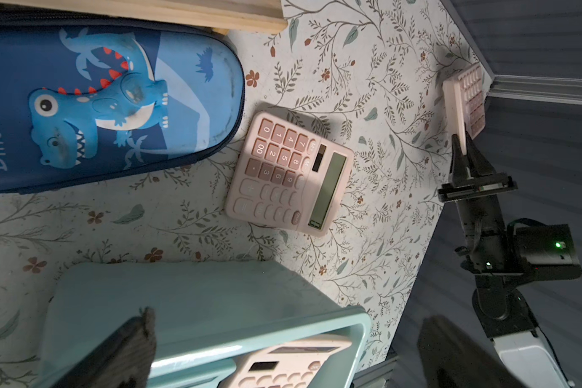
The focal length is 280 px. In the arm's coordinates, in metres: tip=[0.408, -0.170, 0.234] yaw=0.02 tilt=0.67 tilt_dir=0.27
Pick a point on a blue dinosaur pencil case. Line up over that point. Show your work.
Blue dinosaur pencil case: pixel (29, 100)
Where the gripper would land: (144, 175)
Error right in the picture ~ -0.060 m
Error up in the picture ~ 0.062 m
Picture right, in the arm's axes = (cos(yaw), sin(yaw)) = (cos(0.02), sin(0.02)) = (1.000, 0.020)
Picture up, in the arm's axes = (-sin(yaw), cos(yaw)) = (-0.020, 1.000)
Move = error right * picture right + error up * picture up = -0.060 * (1.000, 0.020) + 0.062 * (-0.020, 1.000) = (-0.061, 0.061) m
New position = tip + move = (0.408, -0.170) + (-0.061, 0.061) = (0.347, -0.109) m
Length of the move = sqrt((-0.061)**2 + 0.061**2) = 0.086 m
Lined up already (within 0.02 m)? 0.086 >= 0.02, so no
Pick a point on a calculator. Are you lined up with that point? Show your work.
Calculator: pixel (293, 169)
Where the gripper would land: (144, 175)
Error right in the picture ~ 0.163 m
Error up in the picture ~ -0.028 m (as if seen from straight overhead; perspective puts the point's pixel above the landing spot)
Picture right, in the arm's axes = (cos(yaw), sin(yaw)) = (cos(0.02), sin(0.02)) = (1.000, 0.020)
Picture up, in the arm's axes = (-sin(yaw), cos(yaw)) = (-0.020, 1.000)
Move = error right * picture right + error up * picture up = 0.163 * (1.000, 0.020) + (-0.028) * (-0.020, 1.000) = (0.164, -0.025) m
New position = tip + move = (0.408, -0.170) + (0.164, -0.025) = (0.572, -0.195) m
Length of the move = sqrt(0.164**2 + (-0.025)**2) = 0.166 m
Lined up (within 0.02 m)? 0.166 >= 0.02, so no
